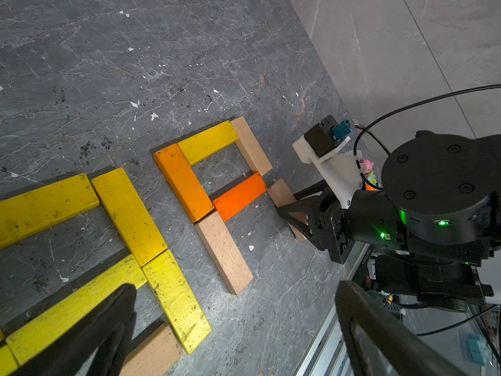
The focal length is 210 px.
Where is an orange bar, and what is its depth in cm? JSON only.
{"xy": [232, 201], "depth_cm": 27.1}
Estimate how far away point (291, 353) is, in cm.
27.0
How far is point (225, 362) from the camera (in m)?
0.23
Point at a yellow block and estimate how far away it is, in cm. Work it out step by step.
Location: (167, 282)
Opposite edges: (155, 258), (200, 343)
Span in pixels = √((200 - 155)² + (343 - 258)²) = 96 px
True span ≈ 8.9 cm
Distance from the camera = focal length · true span / span in pixels = 210 · 8.9 / 96 = 19.5 cm
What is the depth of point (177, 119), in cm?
27.9
